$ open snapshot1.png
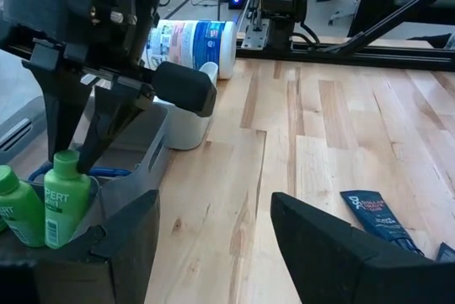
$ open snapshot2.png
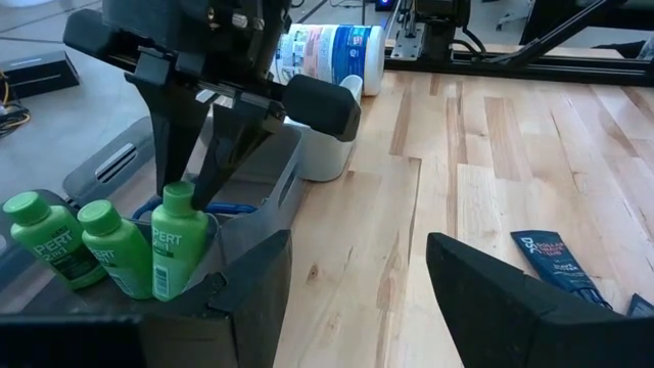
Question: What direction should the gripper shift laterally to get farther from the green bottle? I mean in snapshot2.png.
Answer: right

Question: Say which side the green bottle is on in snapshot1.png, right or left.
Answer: left

